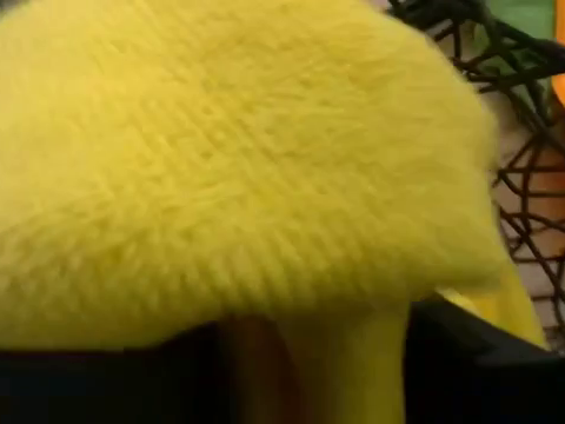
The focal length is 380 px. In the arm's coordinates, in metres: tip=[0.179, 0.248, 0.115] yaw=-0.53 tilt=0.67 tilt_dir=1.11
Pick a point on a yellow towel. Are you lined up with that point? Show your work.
Yellow towel: at (351, 346)
Where the gripper would land if lowered straight down: (311, 281)
Error right in the image ≈ 0.005 m
Error up in the image ≈ -0.018 m
Image right, in the arm's axes = (cos(yaw), sin(yaw)) = (cos(-0.53), sin(-0.53)) = (0.863, -0.506)
Image up, in the arm's axes = (-sin(yaw), cos(yaw)) = (0.506, 0.863)
Move = error right · image right + error up · image up = 0.005 · (0.863, -0.506) + (-0.018) · (0.506, 0.863) = (-0.005, -0.018) m
Target = tip + move = (0.179, 0.248) + (-0.005, -0.018) = (0.174, 0.230) m
Distance to move = √((-0.005)² + (-0.018)²) = 0.019 m
Lined up (within 0.02 m)? 0.019 < 0.02, so yes
